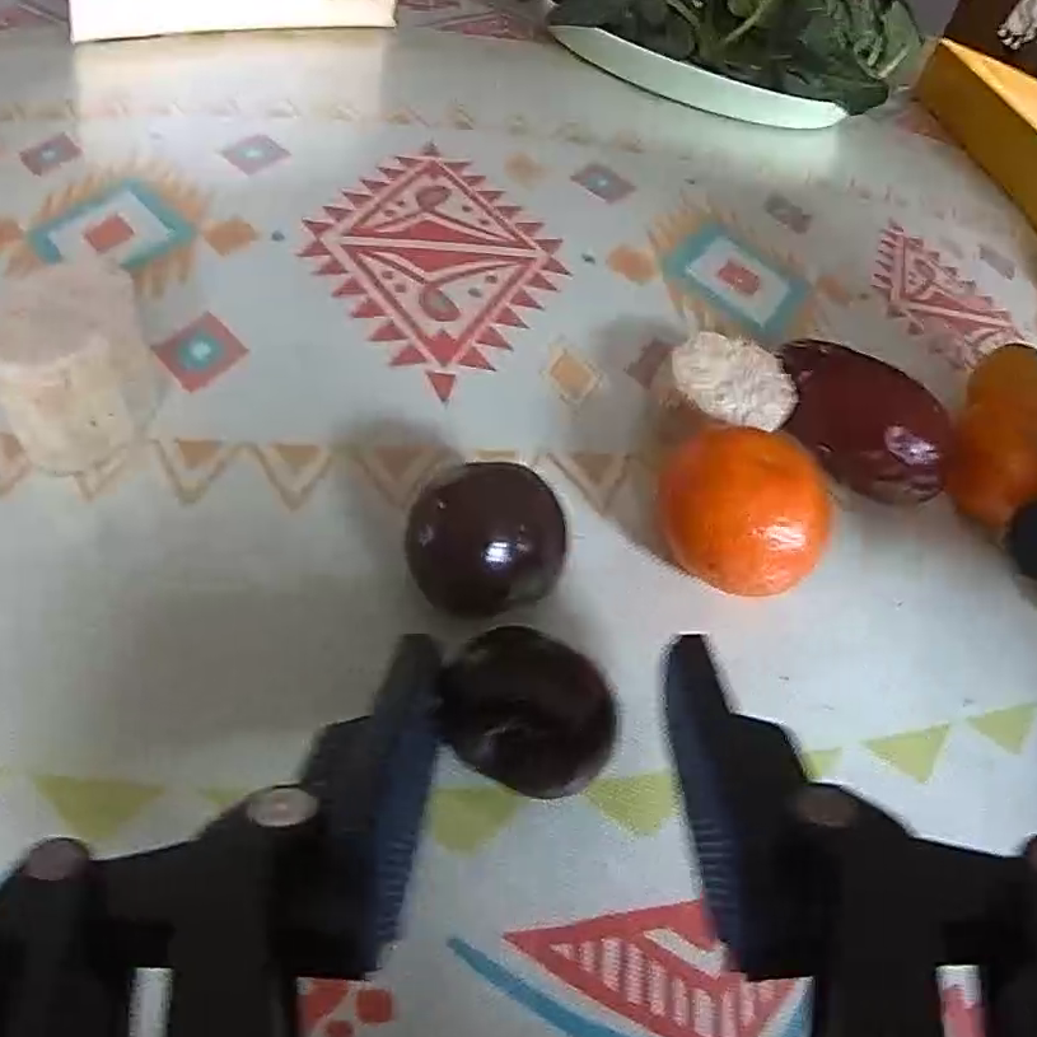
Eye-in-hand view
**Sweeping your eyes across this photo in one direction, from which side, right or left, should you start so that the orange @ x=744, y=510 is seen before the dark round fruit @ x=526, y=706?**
Right

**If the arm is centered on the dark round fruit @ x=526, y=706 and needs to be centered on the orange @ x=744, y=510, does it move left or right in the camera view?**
Right

